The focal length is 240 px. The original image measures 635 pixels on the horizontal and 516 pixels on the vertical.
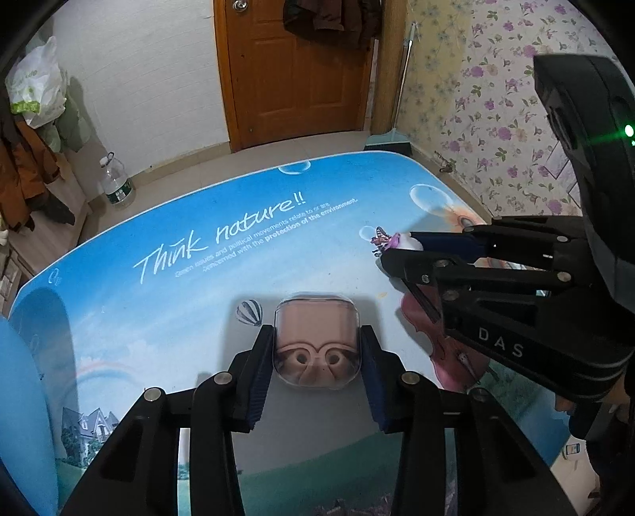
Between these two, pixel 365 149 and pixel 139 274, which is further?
pixel 365 149

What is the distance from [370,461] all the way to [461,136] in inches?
50.12

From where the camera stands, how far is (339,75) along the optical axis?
1.069m

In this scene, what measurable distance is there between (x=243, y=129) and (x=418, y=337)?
1383mm

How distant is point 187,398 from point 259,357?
32 mm

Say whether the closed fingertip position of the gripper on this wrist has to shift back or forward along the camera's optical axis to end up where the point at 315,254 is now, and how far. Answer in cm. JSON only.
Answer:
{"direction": "forward", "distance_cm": 2.7}

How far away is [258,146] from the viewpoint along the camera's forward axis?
127.6 cm

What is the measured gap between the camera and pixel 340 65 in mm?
1015

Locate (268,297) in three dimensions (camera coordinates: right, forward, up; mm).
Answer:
(-27, 138, -16)

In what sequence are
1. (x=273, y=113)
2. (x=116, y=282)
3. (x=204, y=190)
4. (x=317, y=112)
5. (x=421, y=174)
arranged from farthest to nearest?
(x=317, y=112)
(x=273, y=113)
(x=421, y=174)
(x=204, y=190)
(x=116, y=282)

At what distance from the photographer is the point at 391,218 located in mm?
181

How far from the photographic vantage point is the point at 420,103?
1.002m

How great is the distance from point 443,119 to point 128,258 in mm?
1337

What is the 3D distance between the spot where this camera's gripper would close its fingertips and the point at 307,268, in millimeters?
41

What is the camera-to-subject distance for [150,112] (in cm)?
80.8

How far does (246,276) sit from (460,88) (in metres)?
1.249

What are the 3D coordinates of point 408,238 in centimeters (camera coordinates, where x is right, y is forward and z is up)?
(5.9, 14.8, 2.0)

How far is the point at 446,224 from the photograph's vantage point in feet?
0.598

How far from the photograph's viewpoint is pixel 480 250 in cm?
12.5

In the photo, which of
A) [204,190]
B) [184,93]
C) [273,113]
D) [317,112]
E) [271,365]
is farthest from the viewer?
[317,112]

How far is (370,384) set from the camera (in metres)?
0.083

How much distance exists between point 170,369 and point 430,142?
1.414 meters

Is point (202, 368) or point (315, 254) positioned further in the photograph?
point (315, 254)

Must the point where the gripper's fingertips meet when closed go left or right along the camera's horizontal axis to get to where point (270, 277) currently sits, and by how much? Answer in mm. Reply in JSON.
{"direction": "left", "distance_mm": 27}

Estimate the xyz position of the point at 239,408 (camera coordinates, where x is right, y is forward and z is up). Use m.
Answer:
(-0.023, 0.062, -0.042)

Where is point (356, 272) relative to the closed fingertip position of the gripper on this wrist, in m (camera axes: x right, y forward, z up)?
(0.025, 0.020, 0.033)

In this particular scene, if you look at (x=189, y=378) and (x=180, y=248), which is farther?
(x=180, y=248)
